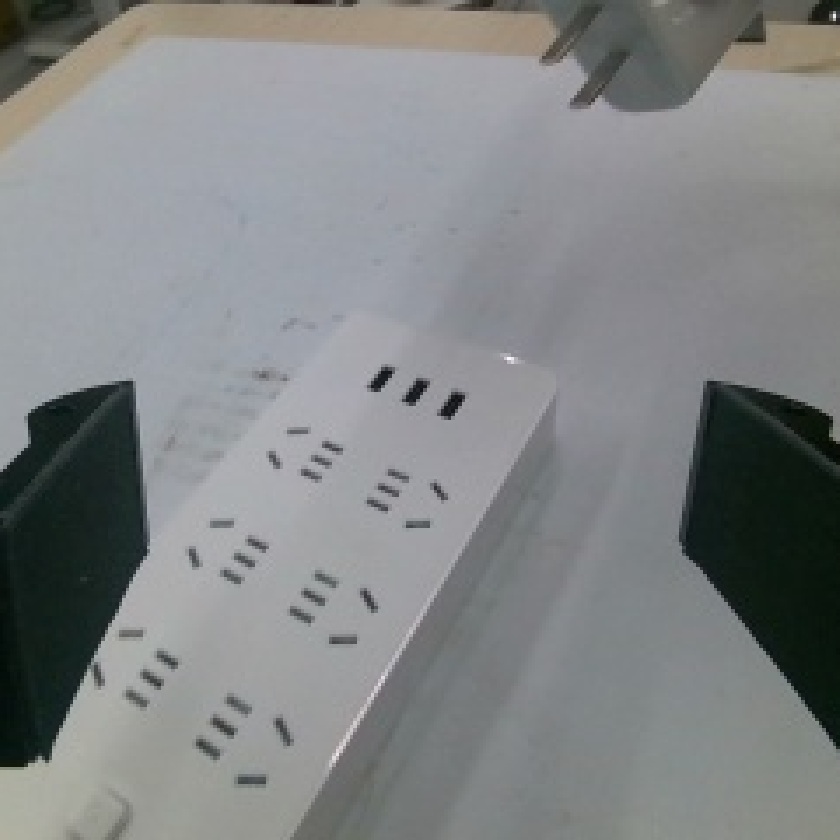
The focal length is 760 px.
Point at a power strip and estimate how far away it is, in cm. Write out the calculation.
Position in the image: (316, 558)
Endpoints: (164, 533), (388, 729)
Size in the image = sqrt((388 - 164)^2 + (729 - 533)^2) = 298 px
True size: about 8.9 cm
Depth = focal length * true size / size in the image = 760 * 8.9 / 298 = 22.7 cm
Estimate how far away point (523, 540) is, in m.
0.256
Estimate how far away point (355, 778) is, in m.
0.203
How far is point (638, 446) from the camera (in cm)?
27.7
